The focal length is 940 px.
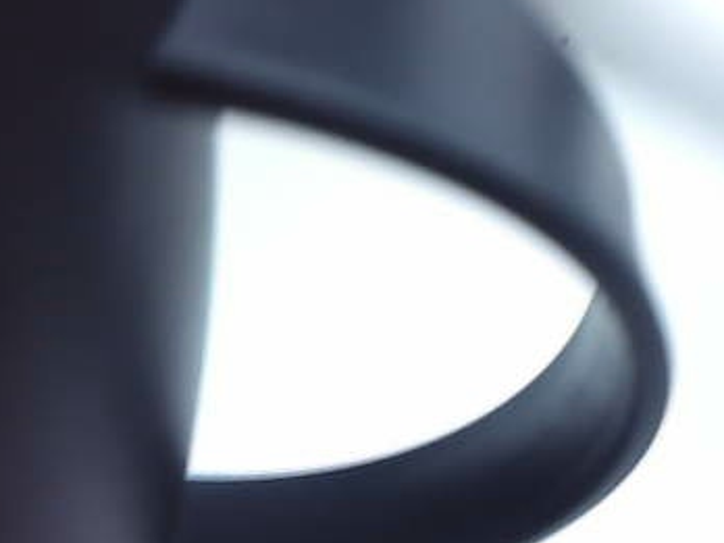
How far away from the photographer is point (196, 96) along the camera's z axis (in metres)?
0.062

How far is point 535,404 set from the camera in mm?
136

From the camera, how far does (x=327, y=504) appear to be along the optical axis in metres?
0.153

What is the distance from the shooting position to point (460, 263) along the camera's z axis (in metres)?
0.268

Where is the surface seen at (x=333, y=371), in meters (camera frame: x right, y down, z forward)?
(-0.007, 0.024, 0.231)

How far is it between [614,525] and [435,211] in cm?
10.2

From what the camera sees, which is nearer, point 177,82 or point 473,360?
point 177,82

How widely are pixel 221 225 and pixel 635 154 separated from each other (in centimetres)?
16.5

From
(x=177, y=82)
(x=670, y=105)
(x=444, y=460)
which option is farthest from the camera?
(x=670, y=105)

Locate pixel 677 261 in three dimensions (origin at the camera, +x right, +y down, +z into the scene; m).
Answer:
(0.106, -0.004, 0.308)

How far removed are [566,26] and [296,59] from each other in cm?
32.6

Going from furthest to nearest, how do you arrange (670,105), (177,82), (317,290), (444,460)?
(670,105)
(317,290)
(444,460)
(177,82)

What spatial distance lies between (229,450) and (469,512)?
8.3 cm

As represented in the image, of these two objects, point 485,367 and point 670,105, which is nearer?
point 485,367

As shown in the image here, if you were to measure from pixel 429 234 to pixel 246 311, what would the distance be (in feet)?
0.209

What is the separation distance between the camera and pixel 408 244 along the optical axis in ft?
0.869

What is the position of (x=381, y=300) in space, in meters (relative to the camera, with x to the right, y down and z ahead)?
(0.005, 0.008, 0.250)

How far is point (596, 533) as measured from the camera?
0.760 ft

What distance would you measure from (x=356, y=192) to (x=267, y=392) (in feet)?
0.238

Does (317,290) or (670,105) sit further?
(670,105)

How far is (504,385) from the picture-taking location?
0.248 meters

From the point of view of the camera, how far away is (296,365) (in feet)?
0.748

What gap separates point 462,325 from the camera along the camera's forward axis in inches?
10.04
